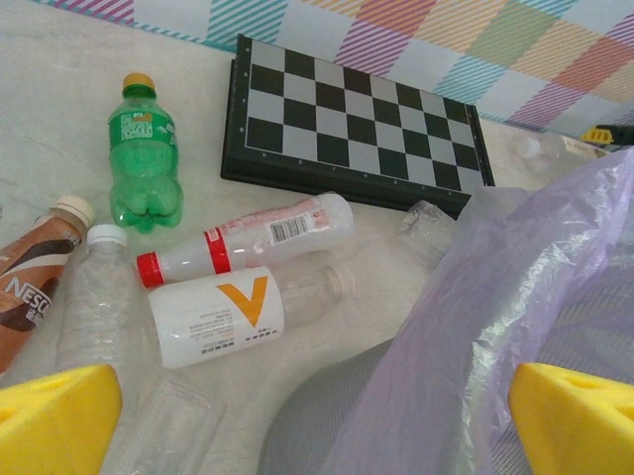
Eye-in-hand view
### I want to know how far the brown bottle is from the camera. I need it in cm. Answer in JSON.
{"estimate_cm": 27.7}

### Point to the checkerboard. Answer in JSON.
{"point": [357, 129]}

